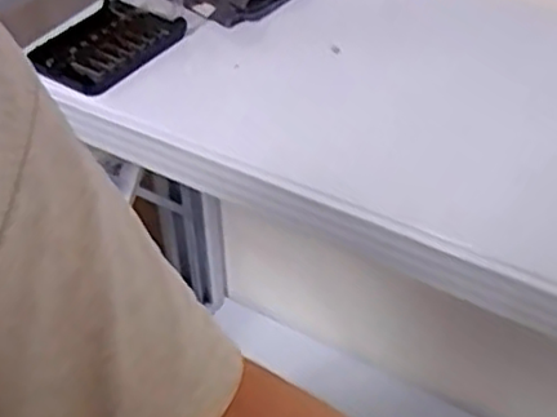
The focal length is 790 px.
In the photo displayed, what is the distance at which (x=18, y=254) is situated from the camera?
30.8 cm

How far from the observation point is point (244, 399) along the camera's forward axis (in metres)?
0.438

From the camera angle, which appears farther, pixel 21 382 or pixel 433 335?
pixel 433 335

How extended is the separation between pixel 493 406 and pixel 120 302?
113.7cm

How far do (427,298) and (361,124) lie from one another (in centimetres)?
35.9

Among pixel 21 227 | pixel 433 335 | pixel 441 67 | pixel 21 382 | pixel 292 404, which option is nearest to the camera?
pixel 21 227

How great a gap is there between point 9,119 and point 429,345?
1.182m

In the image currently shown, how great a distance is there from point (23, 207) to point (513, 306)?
46.2 centimetres

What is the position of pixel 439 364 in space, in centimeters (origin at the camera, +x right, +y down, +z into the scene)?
(27.7, 27.0, 139.6)

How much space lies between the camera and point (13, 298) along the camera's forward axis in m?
0.314

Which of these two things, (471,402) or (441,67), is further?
(471,402)

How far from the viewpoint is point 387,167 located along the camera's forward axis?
114.6cm

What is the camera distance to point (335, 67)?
1110mm

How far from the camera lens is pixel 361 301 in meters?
1.421

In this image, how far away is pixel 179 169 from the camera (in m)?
0.771

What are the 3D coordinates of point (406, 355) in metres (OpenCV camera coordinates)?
(0.227, 0.260, 1.426)

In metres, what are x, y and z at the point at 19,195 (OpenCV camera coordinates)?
(-0.100, -0.005, 0.301)

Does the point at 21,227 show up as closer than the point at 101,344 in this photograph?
Yes

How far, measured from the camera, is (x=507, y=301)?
65.4 centimetres

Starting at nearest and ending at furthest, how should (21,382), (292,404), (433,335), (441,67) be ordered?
1. (21,382)
2. (292,404)
3. (441,67)
4. (433,335)

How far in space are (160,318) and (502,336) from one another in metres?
1.001

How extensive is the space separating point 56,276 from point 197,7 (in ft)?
2.253

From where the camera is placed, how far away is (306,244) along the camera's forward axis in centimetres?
142.9
